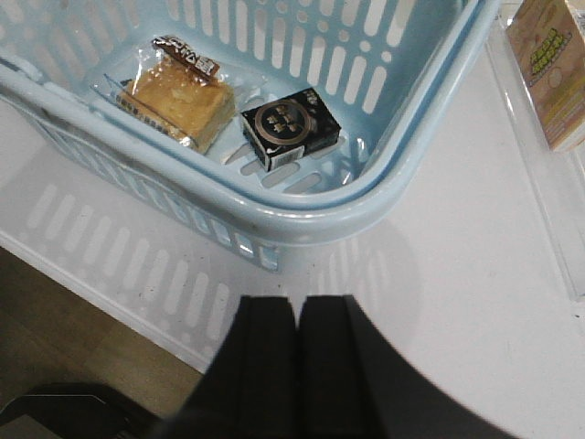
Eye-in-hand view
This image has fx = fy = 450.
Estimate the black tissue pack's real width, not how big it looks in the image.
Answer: 7.8cm
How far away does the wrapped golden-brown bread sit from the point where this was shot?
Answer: 37.6cm
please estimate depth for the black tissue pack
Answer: 39.7cm
